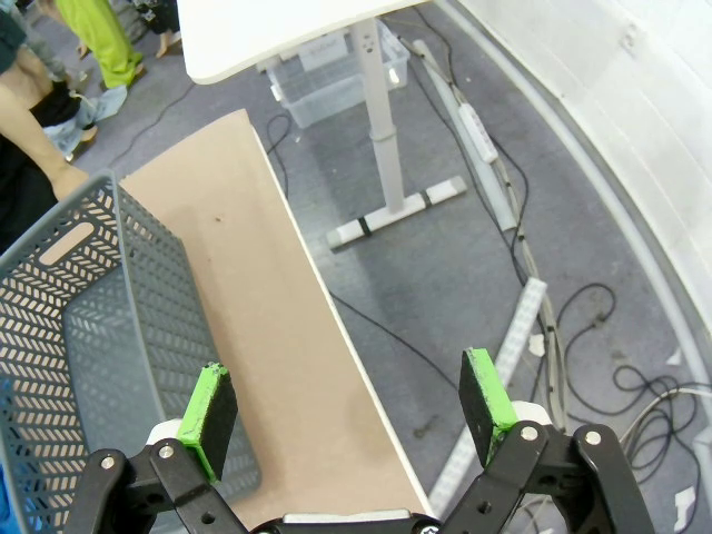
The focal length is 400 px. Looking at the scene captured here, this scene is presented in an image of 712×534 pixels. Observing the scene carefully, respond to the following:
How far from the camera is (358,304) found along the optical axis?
130.2 cm

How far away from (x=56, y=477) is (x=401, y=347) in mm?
1049

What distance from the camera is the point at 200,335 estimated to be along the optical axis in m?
0.342

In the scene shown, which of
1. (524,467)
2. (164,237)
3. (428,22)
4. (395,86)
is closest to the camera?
(524,467)

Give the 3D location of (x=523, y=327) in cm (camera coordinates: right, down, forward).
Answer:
(51.6, 15.3, 115.8)

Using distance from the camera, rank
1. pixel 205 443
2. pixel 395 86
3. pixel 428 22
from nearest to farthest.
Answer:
1. pixel 205 443
2. pixel 395 86
3. pixel 428 22

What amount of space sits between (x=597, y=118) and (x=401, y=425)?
123.1 cm

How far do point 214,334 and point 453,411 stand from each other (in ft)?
3.148

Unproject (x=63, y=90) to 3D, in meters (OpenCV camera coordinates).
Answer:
(-1.480, -0.952, 1.502)

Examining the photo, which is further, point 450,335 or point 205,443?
point 450,335

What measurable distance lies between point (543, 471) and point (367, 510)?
256 mm

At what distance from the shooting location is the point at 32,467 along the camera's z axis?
0.864 feet

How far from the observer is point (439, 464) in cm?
110.9

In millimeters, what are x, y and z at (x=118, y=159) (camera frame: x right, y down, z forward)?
(-1170, -584, 1697)

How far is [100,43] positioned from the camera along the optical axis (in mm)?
1570

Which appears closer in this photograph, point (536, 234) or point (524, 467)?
point (524, 467)

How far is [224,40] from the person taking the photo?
20.51 inches

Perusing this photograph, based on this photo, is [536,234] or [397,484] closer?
[397,484]

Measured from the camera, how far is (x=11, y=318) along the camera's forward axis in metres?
0.320

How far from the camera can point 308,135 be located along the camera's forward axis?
1.544 m

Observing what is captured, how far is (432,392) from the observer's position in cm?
117.9

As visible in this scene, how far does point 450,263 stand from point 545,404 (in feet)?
1.800

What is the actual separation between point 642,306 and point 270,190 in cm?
129.8
